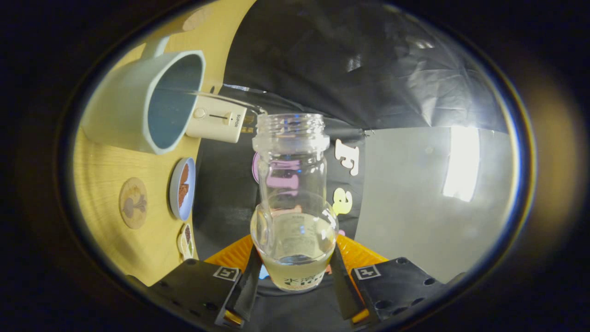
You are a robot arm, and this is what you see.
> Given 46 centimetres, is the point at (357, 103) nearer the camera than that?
No
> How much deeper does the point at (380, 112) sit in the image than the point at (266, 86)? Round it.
Estimated 18 centimetres.
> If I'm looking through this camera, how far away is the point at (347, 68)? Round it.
54 centimetres.
